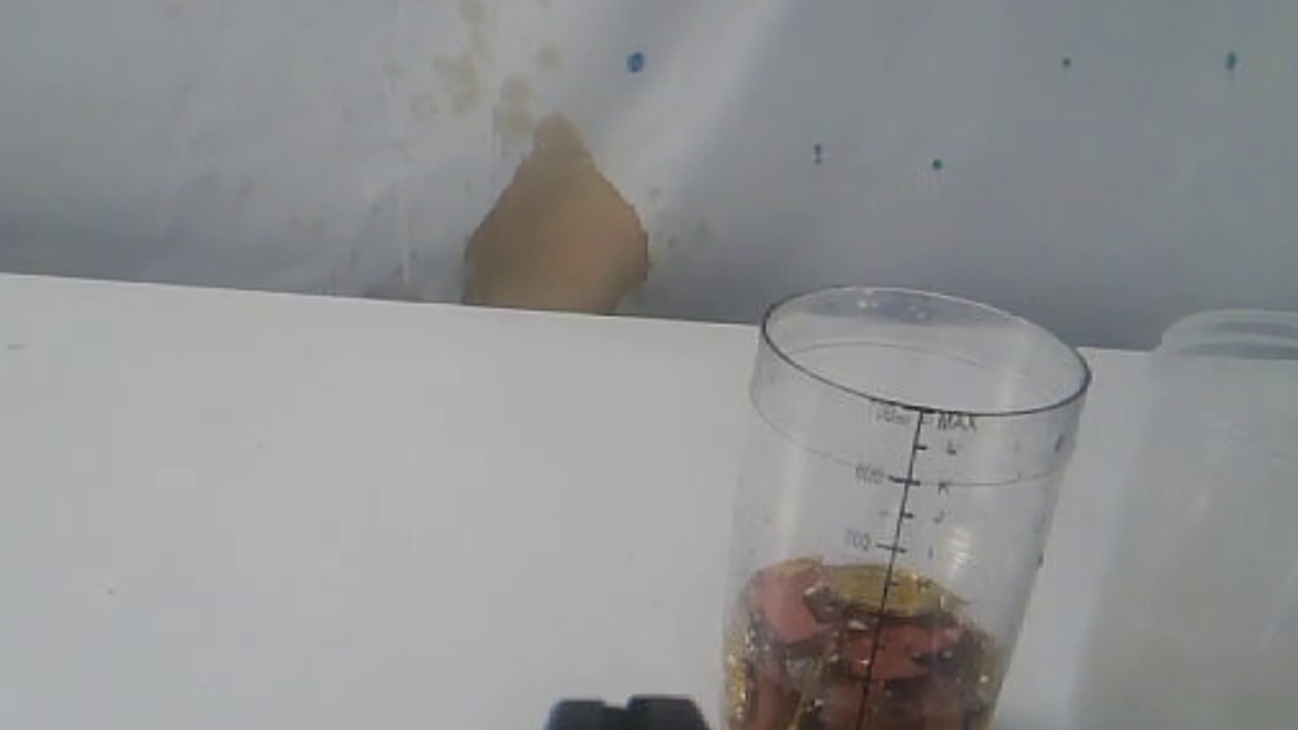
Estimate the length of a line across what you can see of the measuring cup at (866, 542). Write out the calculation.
Real span ≈ 8.2 cm
Edge pixels: (733, 525), (1039, 564)
Apparent span = √((1039 - 733)² + (564 - 525)²) = 308 px
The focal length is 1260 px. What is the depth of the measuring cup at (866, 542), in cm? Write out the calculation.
Distance from the camera = focal length × real span / apparent span = 1260 × 8.2 / 308 = 33.5 cm
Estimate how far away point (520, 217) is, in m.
0.757
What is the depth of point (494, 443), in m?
0.594
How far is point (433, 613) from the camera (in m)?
0.468
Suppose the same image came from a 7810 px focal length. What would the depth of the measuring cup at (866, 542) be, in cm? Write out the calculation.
Distance from the camera = focal length × real span / apparent span = 7810 × 8.2 / 308 = 207.9 cm
